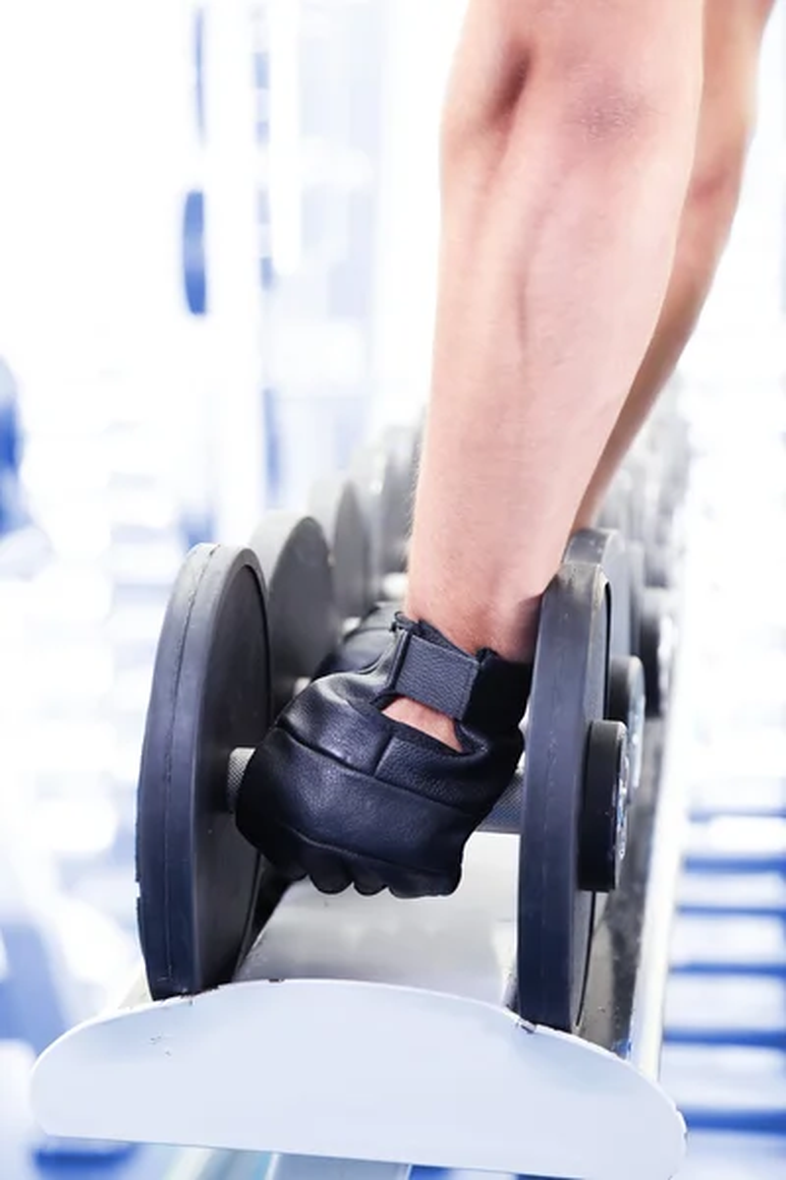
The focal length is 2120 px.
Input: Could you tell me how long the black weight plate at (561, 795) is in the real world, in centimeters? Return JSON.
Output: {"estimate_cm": 21}
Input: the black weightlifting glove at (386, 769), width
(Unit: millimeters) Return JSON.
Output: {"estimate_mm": 115}
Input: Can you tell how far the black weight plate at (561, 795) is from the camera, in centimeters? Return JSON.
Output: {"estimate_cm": 96}
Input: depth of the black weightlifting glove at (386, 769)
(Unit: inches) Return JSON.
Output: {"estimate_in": 39}
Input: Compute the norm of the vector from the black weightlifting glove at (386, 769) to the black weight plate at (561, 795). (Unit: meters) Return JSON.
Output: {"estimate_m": 0.09}
